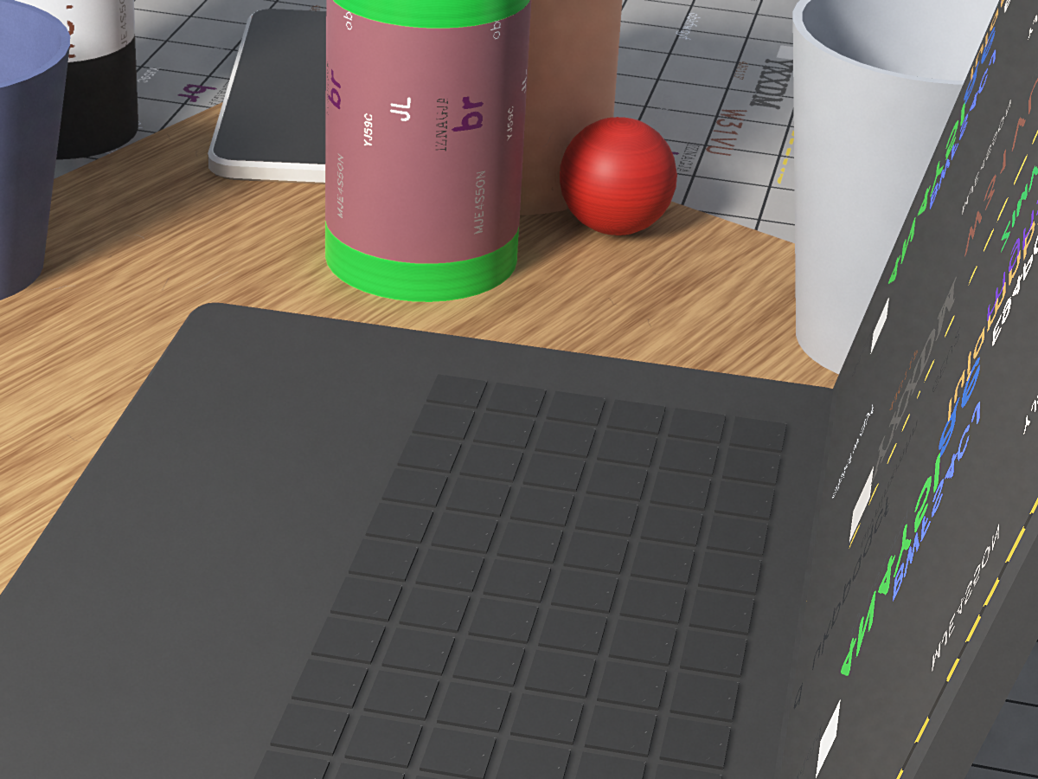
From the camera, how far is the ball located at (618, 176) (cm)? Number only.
81.8
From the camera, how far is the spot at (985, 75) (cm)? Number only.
63.0
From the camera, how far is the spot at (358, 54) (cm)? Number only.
75.6
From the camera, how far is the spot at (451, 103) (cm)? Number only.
75.8
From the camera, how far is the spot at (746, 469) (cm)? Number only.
68.8
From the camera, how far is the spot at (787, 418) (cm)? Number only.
71.6
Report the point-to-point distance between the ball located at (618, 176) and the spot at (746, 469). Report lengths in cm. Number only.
16.7
